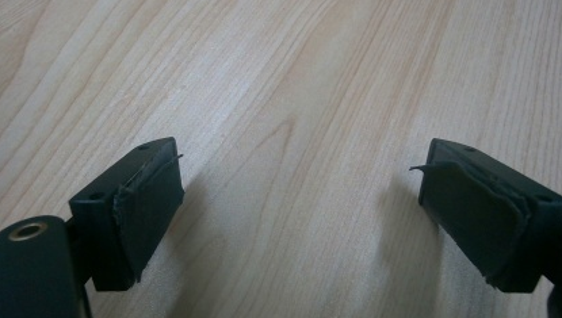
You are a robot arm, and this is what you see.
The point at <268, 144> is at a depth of 11 centimetres.
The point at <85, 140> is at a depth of 11 centimetres.
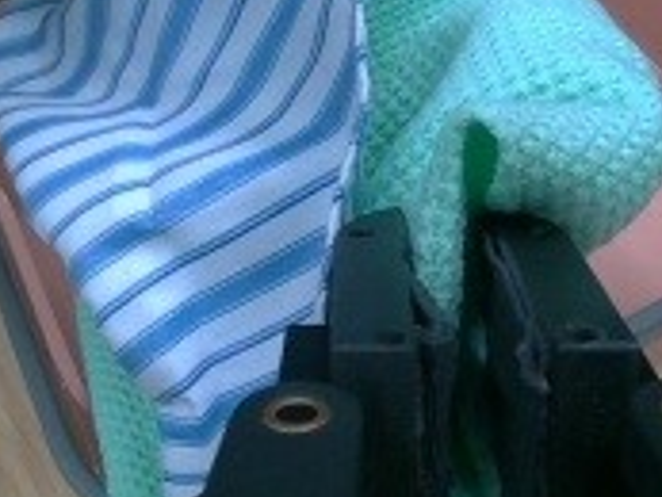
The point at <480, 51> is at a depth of 10 centimetres.
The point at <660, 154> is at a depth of 9 centimetres.
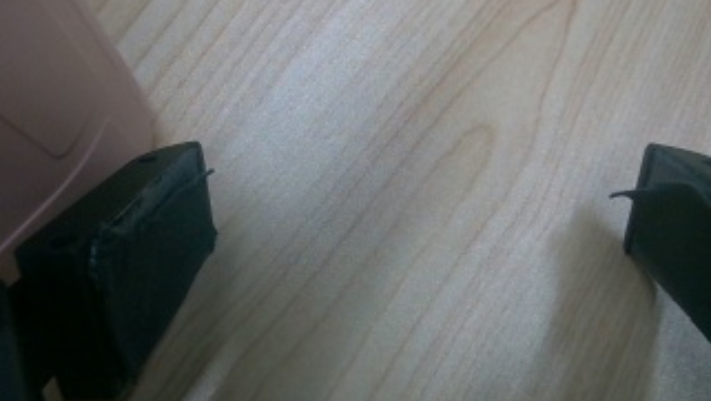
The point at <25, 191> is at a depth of 7 centimetres.
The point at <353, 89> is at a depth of 11 centimetres.
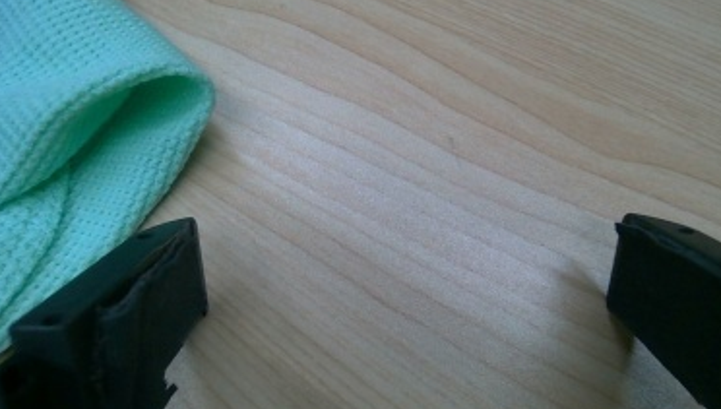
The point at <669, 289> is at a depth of 7 centimetres.
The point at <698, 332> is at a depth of 7 centimetres.
